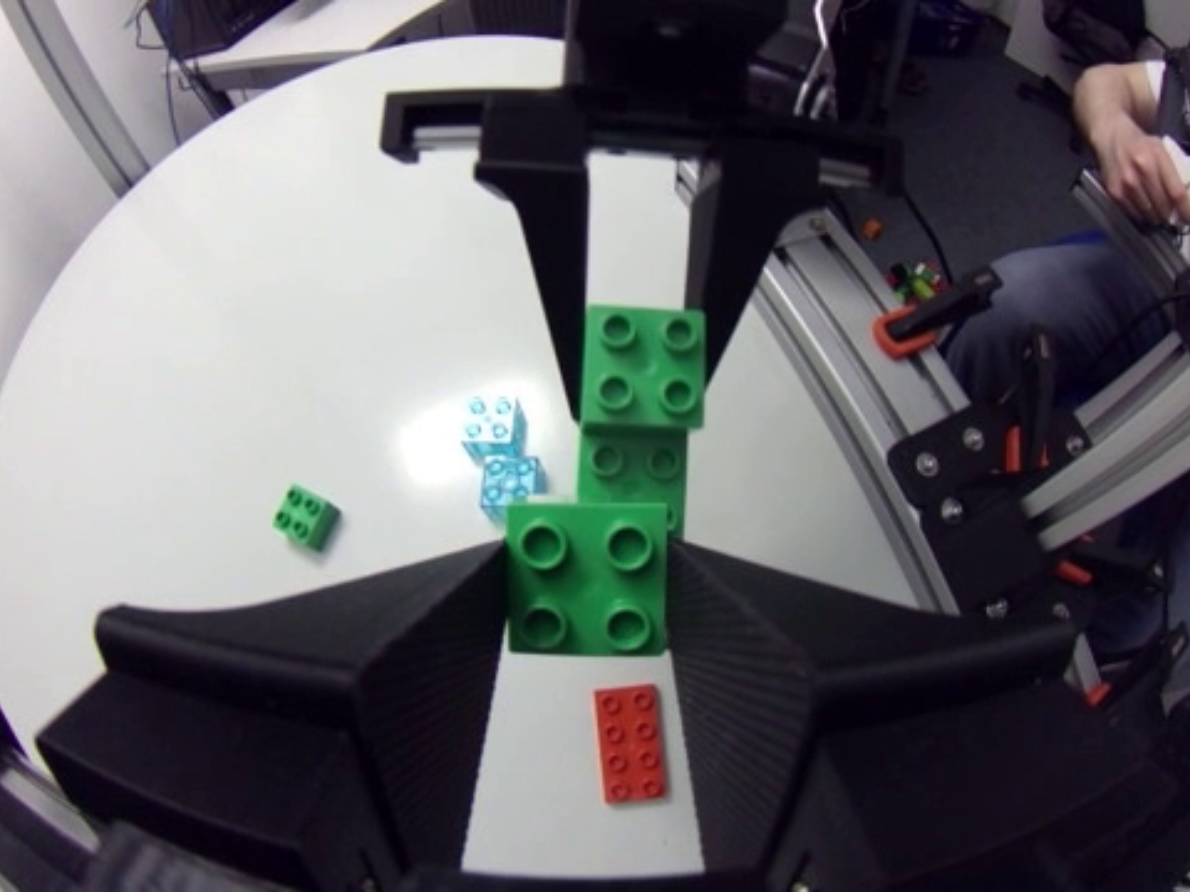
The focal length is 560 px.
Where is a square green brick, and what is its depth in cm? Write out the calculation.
Position in the image: (633, 462)
Edge pixels: (578, 483), (683, 483)
Span in pixels = 683 - 578 = 105 px
Actual span ≈ 2.9 cm
Depth = focal length * actual span / span in pixels = 560 * 2.9 / 105 = 15.5 cm
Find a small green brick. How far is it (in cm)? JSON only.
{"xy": [306, 516], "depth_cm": 31.1}
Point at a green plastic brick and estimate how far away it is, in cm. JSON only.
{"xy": [588, 548], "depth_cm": 10.3}
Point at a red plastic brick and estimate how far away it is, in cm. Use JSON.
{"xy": [625, 704], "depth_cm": 25.6}
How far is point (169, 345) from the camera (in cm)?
42.2
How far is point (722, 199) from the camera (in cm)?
14.1
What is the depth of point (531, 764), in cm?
25.1
